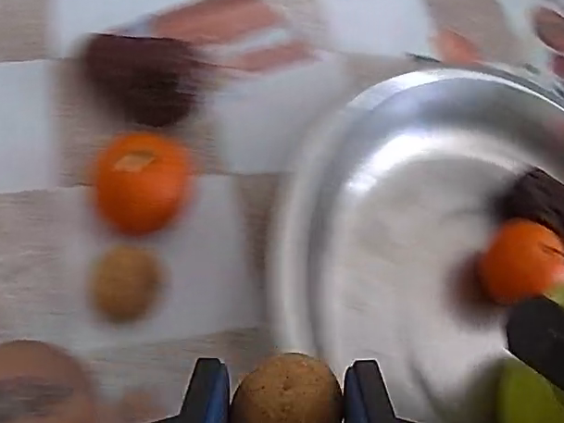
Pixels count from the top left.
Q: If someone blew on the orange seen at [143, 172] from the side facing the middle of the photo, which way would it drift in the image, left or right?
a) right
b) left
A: b) left
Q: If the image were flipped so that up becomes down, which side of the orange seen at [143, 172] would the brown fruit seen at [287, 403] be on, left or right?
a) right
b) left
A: a) right
